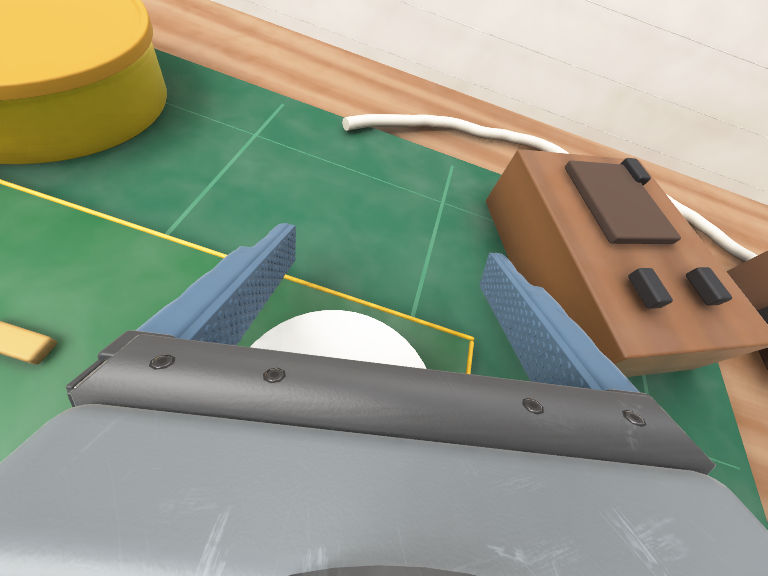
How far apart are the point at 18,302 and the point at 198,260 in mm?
91

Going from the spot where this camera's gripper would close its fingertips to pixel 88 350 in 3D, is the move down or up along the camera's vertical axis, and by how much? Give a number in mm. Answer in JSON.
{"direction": "down", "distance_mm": 54}

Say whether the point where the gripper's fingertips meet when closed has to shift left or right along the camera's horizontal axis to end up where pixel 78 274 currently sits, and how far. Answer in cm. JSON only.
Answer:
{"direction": "left", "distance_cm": 18.7}

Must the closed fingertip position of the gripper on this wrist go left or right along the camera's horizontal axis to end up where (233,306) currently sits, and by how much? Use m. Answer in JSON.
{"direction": "left", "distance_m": 0.061}

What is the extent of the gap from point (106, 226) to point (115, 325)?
7.5 cm

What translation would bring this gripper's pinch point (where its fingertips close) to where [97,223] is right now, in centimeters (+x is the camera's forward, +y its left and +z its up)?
(0.7, 19.3, 2.2)

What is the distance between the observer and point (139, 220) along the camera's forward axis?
0.233 m

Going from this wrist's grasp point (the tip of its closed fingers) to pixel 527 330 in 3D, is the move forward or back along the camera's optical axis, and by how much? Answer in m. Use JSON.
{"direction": "back", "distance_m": 0.065}

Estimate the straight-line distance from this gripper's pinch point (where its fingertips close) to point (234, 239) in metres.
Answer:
0.121

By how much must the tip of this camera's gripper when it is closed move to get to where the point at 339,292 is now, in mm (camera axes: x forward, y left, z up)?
(15, 35, -23)

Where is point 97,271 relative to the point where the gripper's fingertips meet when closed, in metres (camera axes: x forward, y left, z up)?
(-0.010, 0.179, -0.010)

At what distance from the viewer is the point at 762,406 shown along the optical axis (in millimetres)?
269

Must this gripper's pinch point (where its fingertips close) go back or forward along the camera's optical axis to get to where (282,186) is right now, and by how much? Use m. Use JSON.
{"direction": "forward", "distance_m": 0.070}

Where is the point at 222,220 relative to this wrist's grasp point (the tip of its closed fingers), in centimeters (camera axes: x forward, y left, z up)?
(4.0, 12.8, 3.1)

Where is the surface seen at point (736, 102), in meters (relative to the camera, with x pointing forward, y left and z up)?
(1.260, -1.367, 0.719)

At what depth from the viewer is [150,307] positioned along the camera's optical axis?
19.3cm

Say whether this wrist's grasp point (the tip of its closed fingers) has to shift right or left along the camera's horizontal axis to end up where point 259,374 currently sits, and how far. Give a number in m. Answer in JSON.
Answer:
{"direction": "left", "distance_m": 0.032}

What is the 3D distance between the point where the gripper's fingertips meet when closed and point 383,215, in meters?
0.087

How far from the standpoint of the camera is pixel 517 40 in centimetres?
129.1

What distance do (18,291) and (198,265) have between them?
91 mm
